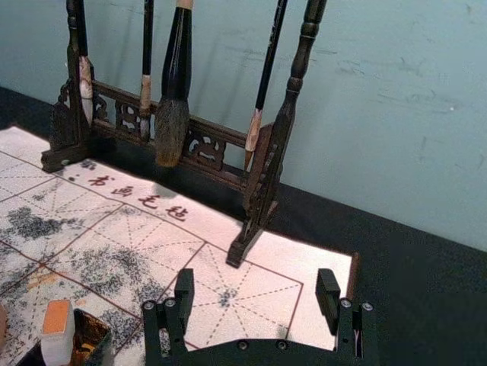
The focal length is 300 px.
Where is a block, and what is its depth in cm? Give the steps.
Location: (57, 335)
Endpoints: (42, 331), (73, 334)
Apparent size = sqrt((73 - 42)^2 + (334 - 331)^2) = 31 px
Real size ≈ 1.4 cm
Depth = focal length * real size / apparent size = 300 * 1.4 / 31 = 13.5 cm
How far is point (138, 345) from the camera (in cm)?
20.3
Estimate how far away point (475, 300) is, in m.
0.290
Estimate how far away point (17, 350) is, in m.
0.188
